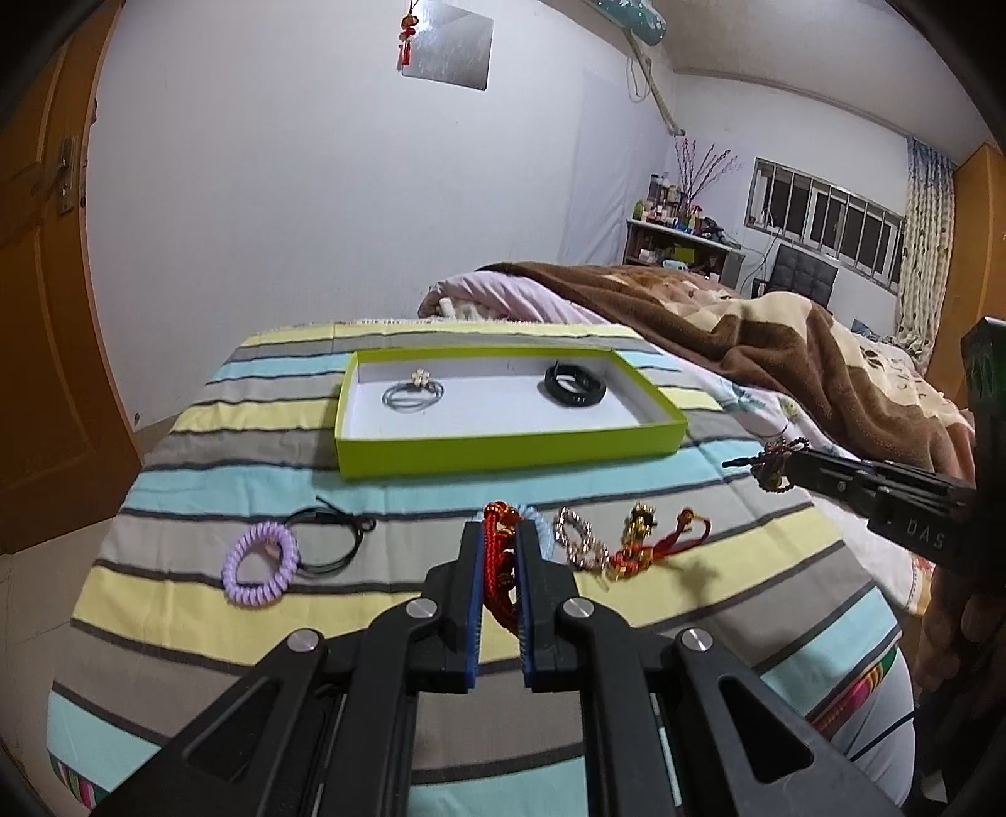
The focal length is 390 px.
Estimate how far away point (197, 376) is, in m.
1.00
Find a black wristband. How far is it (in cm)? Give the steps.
Pixel: (591, 387)
Endpoints: (547, 369), (599, 402)
Span in the image = sqrt((599 - 547)^2 + (402 - 369)^2) = 62 px
Actual span ≈ 6.3 cm
Depth = focal length * actual span / span in the image = 390 * 6.3 / 62 = 39.6 cm
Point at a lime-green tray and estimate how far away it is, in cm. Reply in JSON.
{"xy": [368, 449], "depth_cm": 24.2}
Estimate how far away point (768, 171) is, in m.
1.65
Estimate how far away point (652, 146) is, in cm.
194.5
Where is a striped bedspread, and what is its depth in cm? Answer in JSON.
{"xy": [259, 452], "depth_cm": 26.2}
